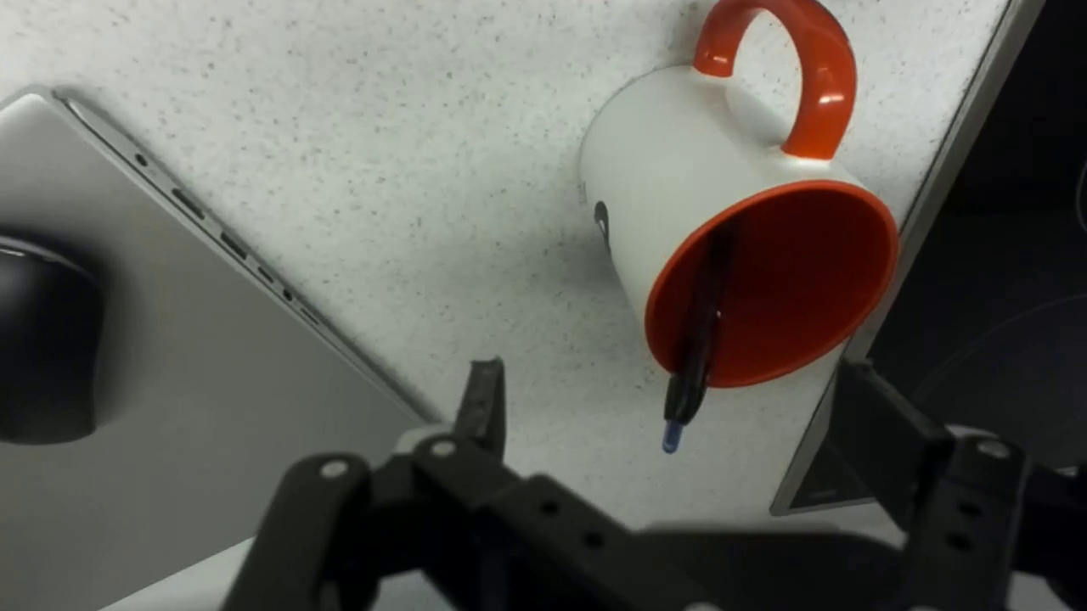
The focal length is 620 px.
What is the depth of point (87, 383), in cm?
24.1
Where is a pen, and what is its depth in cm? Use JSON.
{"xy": [699, 348], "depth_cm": 21.5}
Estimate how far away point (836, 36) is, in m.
0.176
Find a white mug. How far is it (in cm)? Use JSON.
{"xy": [671, 170], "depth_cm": 19.8}
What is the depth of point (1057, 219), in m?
0.332
